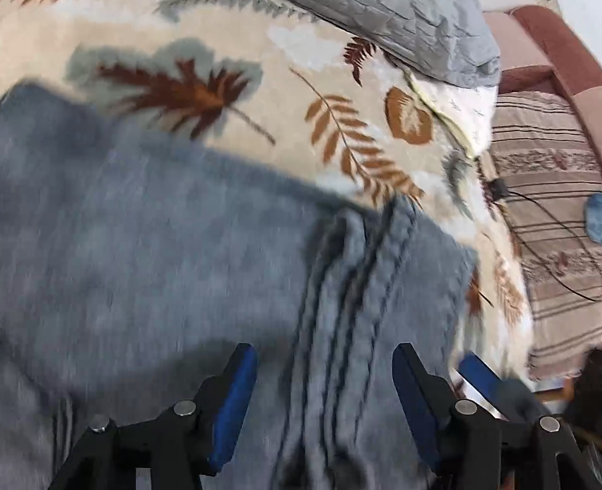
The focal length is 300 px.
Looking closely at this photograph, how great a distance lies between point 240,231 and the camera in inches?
5.79

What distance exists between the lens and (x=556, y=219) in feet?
1.65

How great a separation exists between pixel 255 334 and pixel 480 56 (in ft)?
1.79

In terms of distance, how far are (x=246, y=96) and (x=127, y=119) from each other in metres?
0.09

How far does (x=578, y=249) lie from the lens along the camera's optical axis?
465 millimetres

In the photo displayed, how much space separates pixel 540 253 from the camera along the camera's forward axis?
0.51 m

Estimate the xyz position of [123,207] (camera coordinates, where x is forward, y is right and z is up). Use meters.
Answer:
(0.113, -0.077, 0.018)

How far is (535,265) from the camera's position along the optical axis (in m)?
0.51

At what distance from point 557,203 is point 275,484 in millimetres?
760

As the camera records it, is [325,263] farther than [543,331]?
No

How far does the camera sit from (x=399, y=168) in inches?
11.75

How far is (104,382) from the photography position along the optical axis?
8.4 centimetres

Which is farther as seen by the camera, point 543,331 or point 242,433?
point 543,331

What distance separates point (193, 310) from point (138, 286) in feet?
0.09

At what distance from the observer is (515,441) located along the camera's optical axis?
5.4 centimetres

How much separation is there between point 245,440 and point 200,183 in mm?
118

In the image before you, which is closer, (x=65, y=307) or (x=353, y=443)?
(x=65, y=307)

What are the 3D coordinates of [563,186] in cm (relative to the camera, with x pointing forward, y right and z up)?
(50.5, 62.0, 16.0)

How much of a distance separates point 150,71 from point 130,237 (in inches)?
4.87

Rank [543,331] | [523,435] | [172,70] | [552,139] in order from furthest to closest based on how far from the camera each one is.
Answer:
[552,139]
[543,331]
[172,70]
[523,435]

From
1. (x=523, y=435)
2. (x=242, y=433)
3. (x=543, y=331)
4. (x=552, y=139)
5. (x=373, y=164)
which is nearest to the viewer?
(x=523, y=435)

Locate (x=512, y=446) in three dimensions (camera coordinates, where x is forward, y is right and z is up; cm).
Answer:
(5.2, 5.7, -5.3)

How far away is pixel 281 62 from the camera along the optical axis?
0.24 meters
